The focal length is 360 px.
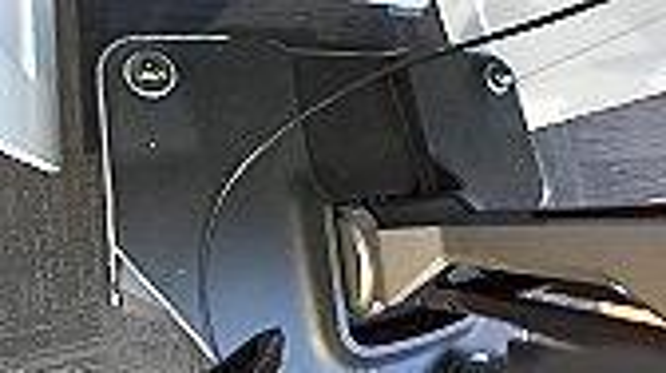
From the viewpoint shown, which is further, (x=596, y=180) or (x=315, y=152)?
(x=596, y=180)

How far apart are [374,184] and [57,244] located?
0.53 meters

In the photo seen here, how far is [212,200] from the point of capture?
0.40 metres

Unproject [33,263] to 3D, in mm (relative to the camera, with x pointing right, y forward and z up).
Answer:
(-473, 567, -108)

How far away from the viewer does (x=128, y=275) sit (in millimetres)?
366

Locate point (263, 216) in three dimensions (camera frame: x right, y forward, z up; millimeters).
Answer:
(-76, 417, -23)

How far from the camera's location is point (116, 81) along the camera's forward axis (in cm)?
38.8

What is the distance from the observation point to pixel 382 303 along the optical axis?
0.35 meters

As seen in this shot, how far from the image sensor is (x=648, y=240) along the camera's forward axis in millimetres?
171

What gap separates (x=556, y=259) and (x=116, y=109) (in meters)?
0.42

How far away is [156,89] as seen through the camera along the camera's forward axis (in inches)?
15.63

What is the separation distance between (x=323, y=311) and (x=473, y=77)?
1.508 feet

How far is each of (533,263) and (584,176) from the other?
112.3cm

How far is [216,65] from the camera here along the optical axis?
438mm

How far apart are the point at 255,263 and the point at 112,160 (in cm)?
18.7

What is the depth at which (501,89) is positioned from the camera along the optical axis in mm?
605

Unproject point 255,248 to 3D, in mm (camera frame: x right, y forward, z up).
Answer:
(-83, 406, -59)

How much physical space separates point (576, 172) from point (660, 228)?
1.12m

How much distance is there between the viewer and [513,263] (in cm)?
23.4

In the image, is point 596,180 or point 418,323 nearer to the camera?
point 418,323

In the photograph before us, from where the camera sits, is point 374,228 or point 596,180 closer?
point 374,228

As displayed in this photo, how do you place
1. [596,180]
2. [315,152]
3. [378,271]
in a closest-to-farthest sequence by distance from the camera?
[378,271] → [315,152] → [596,180]

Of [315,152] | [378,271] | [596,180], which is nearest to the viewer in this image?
[378,271]
